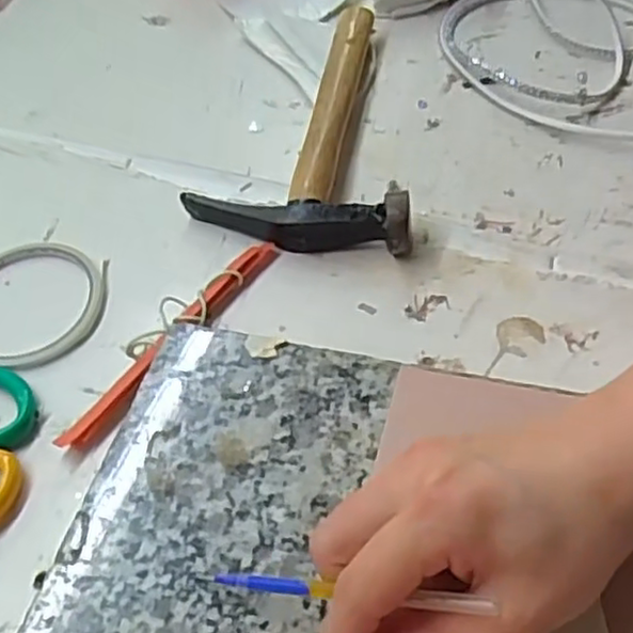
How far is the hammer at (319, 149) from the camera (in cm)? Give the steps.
Opposite edges: (348, 8), (346, 251)
Physical span across the view ~ 16.1 cm
Span in the image = sqrt((348 - 346)**2 + (251 - 8)**2) = 243 px
Focal length ~ 740 px
Distance = focal length * physical span / span in the image = 740 * 16.1 / 243 = 49.0 cm
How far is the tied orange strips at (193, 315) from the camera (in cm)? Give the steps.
Opposite edges: (269, 245), (66, 452)
Physical span across the view ~ 15.5 cm
Span in the image = sqrt((269 - 66)**2 + (452 - 245)**2) = 290 px
Distance = focal length * physical span / span in the image = 740 * 15.5 / 290 = 39.6 cm
